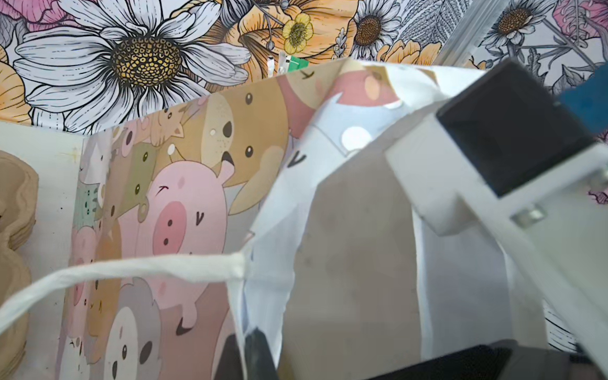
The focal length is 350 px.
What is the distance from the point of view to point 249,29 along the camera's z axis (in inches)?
21.49

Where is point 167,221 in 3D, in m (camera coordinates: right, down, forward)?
(-0.064, 0.013, 0.157)

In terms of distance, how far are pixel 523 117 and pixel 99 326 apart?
0.710ft

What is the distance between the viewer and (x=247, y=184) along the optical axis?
0.414 feet

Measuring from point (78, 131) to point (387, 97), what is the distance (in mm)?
562

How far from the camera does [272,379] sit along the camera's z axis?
7.9cm

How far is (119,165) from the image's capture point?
0.698ft

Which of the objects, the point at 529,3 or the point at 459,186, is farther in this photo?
the point at 529,3

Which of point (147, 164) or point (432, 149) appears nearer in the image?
point (432, 149)

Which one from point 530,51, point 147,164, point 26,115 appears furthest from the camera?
point 530,51

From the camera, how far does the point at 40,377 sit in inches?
10.34

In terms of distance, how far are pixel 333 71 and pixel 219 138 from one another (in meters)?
0.056

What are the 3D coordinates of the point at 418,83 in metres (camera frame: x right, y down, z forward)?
(0.035, -0.032, 0.115)

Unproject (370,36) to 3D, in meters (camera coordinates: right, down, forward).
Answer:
(0.119, -0.269, 0.663)

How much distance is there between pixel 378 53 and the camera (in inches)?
27.47

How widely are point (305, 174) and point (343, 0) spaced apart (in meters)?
0.573

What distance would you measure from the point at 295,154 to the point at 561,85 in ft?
2.265

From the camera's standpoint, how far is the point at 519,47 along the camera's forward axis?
0.689 m

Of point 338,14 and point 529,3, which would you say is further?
point 529,3

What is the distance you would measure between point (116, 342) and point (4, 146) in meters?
0.385

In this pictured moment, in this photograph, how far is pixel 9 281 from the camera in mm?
256

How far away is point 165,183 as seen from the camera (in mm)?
166

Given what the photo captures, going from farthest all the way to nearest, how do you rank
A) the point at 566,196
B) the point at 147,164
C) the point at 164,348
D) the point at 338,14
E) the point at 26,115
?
the point at 338,14, the point at 26,115, the point at 147,164, the point at 164,348, the point at 566,196
